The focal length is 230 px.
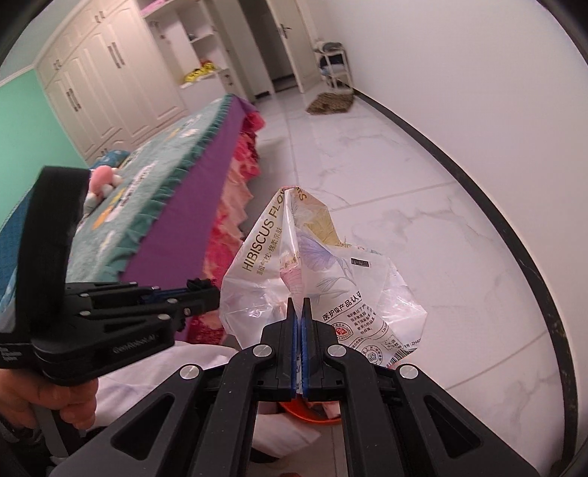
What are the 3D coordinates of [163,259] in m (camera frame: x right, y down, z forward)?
(-0.253, 0.039, 0.397)

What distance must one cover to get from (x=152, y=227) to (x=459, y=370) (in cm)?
84.2

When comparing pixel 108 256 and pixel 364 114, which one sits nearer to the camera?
pixel 108 256

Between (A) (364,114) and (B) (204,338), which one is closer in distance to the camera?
(B) (204,338)

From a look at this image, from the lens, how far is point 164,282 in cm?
37.9

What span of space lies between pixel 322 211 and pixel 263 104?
322.2 centimetres

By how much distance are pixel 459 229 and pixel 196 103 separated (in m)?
2.270

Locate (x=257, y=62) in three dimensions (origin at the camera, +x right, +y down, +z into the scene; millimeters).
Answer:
(-551, -2699, 2751)

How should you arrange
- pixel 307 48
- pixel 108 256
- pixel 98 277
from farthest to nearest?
pixel 307 48, pixel 108 256, pixel 98 277

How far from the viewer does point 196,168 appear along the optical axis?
0.606m

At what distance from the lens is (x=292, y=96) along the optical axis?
2.660 metres

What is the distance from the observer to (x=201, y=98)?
177.1 cm

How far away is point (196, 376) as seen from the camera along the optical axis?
61 millimetres

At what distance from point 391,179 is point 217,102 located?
38.87 inches

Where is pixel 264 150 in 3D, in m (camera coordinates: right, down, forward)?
(-0.219, -0.655, 1.625)

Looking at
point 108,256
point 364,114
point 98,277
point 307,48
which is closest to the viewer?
point 98,277

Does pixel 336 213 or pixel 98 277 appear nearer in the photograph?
pixel 98 277

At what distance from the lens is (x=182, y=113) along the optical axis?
1841mm

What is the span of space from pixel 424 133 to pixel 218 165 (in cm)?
110.7

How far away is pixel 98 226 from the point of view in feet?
1.598

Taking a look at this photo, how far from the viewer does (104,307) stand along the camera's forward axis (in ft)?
0.397

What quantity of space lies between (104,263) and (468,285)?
0.957 m

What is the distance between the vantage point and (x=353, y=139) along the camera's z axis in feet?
4.534
